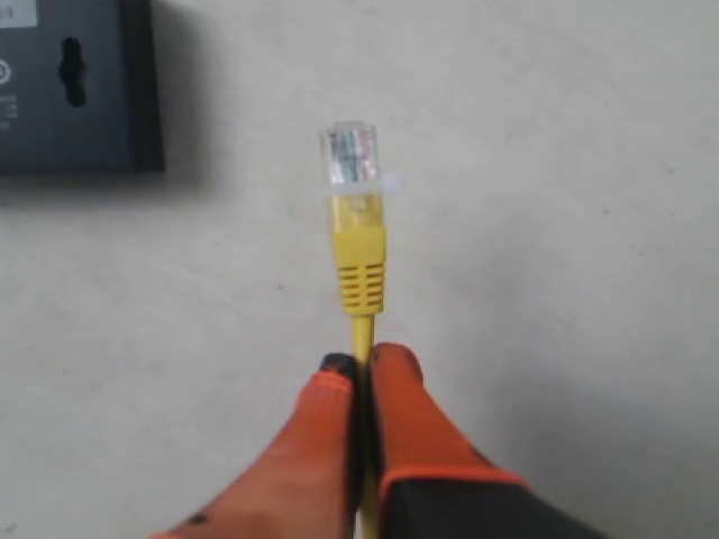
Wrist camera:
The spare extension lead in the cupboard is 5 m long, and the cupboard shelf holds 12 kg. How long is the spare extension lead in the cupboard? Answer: 5 m
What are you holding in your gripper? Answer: A yellow network cable
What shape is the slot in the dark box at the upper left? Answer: A keyhole shape
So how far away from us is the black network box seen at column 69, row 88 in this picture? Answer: 14 cm
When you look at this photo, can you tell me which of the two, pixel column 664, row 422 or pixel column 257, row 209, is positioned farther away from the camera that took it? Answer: pixel column 664, row 422
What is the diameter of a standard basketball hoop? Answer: A standard basketball hoop is about 45.7 cm (18 inches) across on the inside.
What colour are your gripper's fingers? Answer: My gripper's fingers are orange-red with some black parts.
